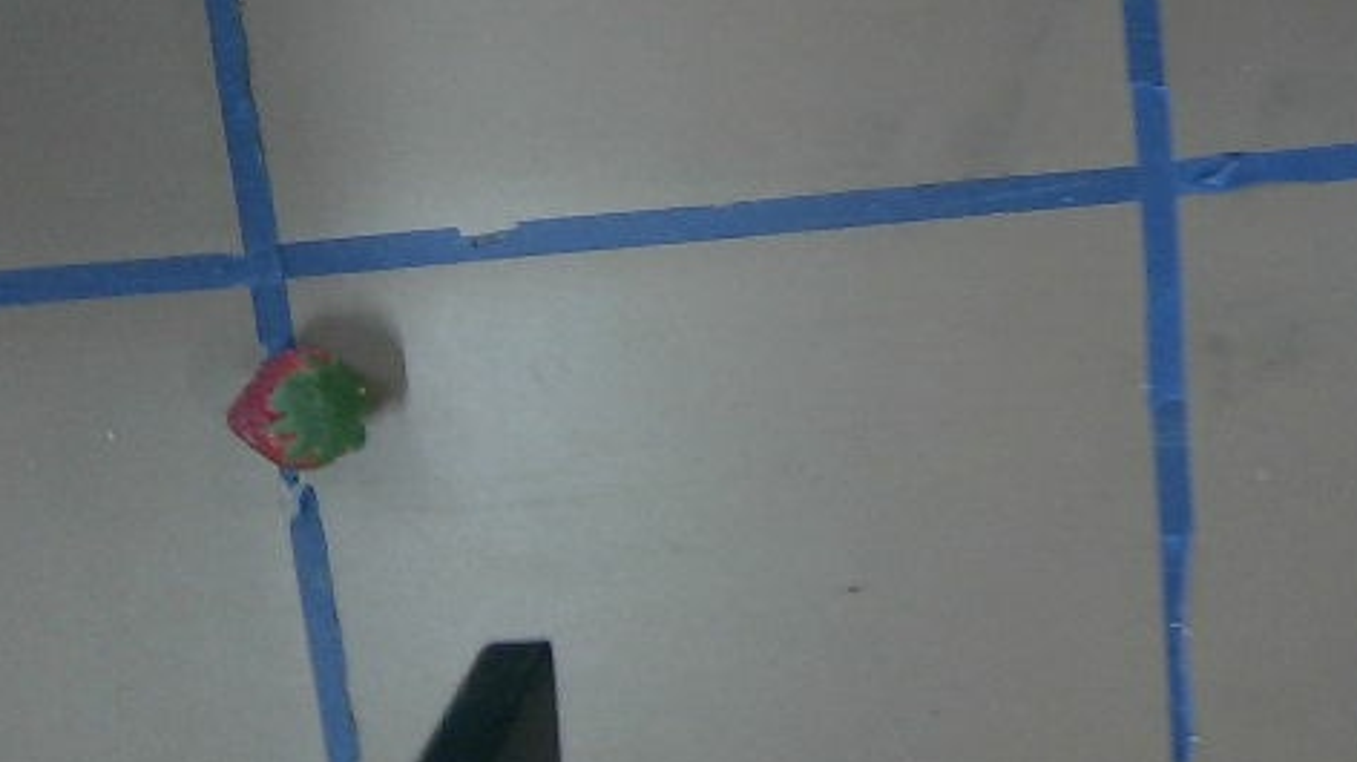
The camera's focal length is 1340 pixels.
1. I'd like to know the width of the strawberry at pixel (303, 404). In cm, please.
Approximately 3.1 centimetres
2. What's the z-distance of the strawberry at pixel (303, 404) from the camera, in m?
Approximately 0.338 metres
